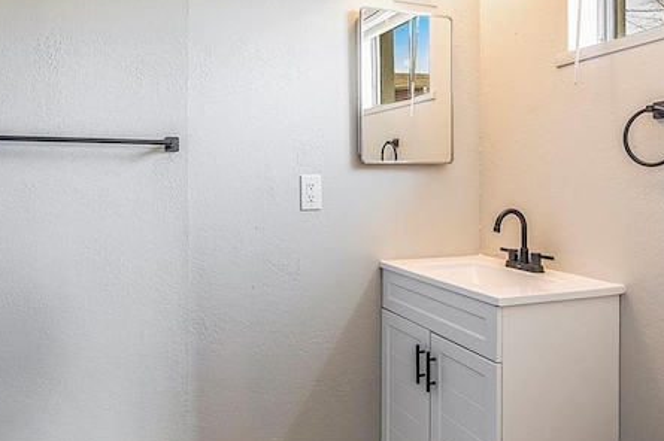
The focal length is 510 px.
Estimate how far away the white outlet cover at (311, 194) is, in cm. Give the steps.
Endpoints: (311, 174), (310, 211)
Real span ~ 13.4 cm
Span in pixels = sqrt((311 - 310)**2 + (211 - 174)**2) = 37 px
Distance from the camera = focal length * real span / span in pixels = 510 * 13.4 / 37 = 184.7 cm
